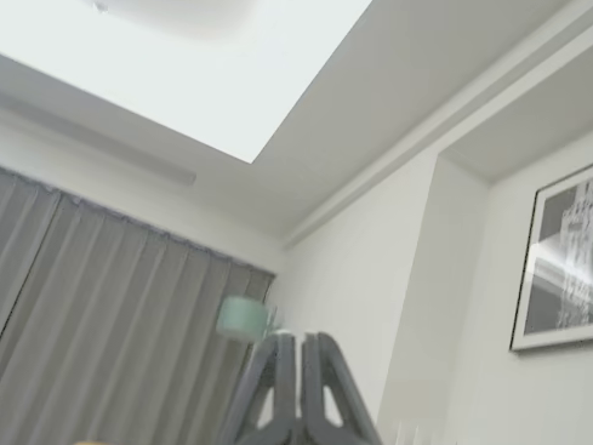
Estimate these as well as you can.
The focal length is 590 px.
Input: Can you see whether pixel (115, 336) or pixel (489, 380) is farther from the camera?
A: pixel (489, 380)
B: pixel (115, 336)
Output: B
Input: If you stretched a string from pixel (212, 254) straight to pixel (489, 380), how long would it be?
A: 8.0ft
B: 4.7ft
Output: A
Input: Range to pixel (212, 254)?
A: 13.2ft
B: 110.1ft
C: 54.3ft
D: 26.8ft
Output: A
